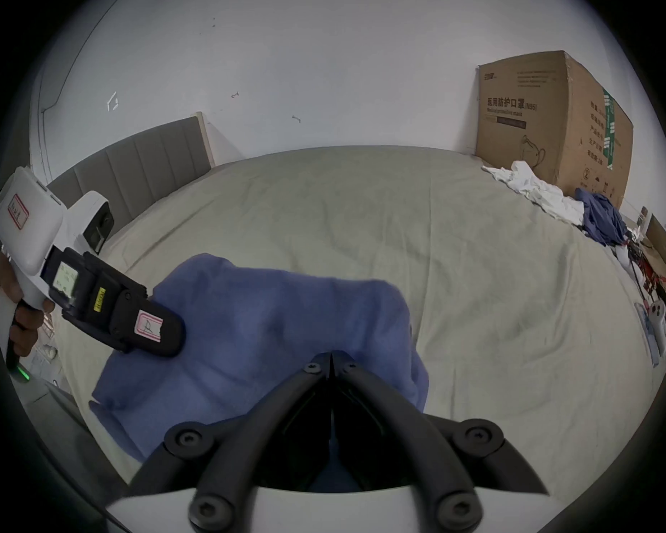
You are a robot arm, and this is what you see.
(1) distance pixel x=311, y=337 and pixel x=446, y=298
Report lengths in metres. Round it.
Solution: About 0.13 metres.
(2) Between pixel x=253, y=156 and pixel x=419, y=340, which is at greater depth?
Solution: Pixel x=253, y=156.
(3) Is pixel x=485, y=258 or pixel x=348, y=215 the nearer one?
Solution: Pixel x=485, y=258.
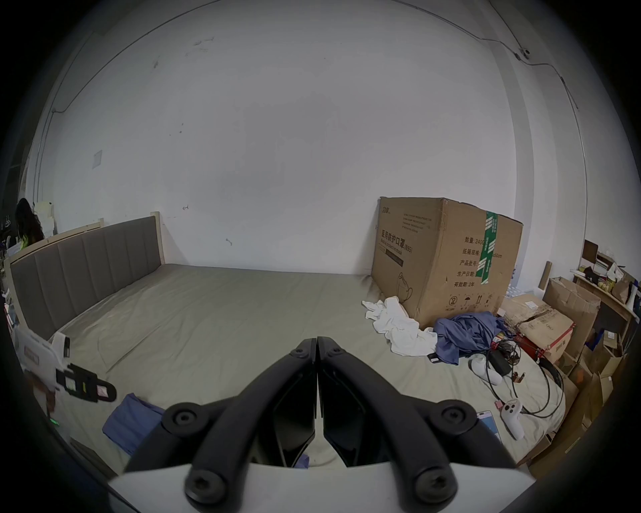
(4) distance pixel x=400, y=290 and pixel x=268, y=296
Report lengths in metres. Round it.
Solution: About 0.58 metres.
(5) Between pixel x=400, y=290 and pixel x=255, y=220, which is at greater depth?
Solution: Pixel x=255, y=220.
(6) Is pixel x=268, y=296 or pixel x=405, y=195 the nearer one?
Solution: Pixel x=268, y=296.
